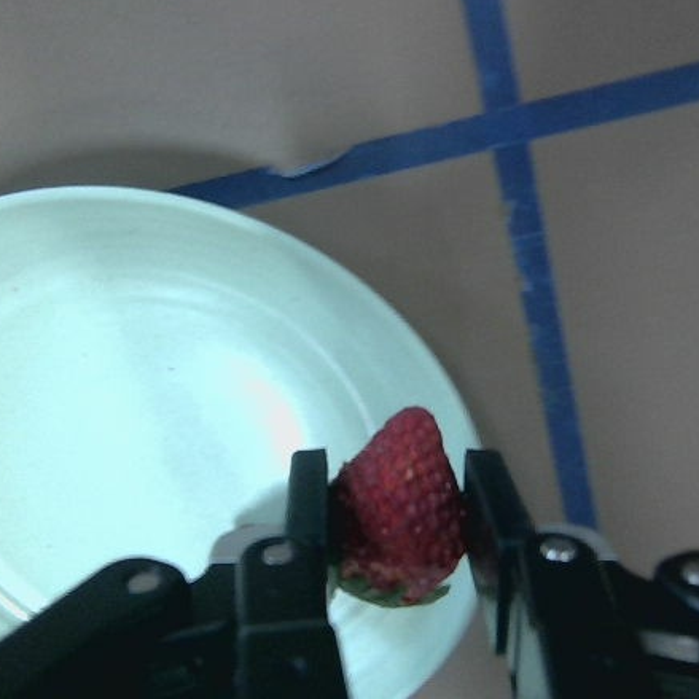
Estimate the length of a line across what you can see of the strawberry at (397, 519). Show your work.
True size ≈ 3.8 cm
Endpoints: (390, 419), (403, 603)
Size in pixels = √((403 − 390)² + (603 − 419)²) = 184 px
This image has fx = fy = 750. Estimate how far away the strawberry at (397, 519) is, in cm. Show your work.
Depth = focal length × true size / size in pixels = 750 × 3.8 / 184 = 15.5 cm
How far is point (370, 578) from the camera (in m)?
0.152
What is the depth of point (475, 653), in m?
0.261
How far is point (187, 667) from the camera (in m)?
0.102
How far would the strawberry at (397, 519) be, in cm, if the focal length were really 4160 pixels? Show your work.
Depth = focal length × true size / size in pixels = 4160 × 3.8 / 184 = 85.9 cm
